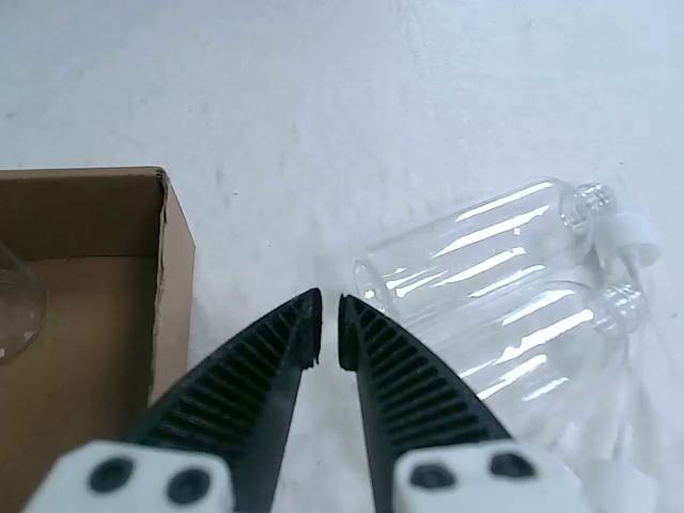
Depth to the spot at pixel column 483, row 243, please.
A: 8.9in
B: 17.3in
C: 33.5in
A
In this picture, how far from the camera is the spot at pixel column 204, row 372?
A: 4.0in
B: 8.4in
A
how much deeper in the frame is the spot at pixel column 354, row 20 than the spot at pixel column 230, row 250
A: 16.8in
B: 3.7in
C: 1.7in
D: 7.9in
B
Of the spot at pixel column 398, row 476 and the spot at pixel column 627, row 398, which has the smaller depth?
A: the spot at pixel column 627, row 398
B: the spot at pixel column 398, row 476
B
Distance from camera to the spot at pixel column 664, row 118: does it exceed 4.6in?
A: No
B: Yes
B
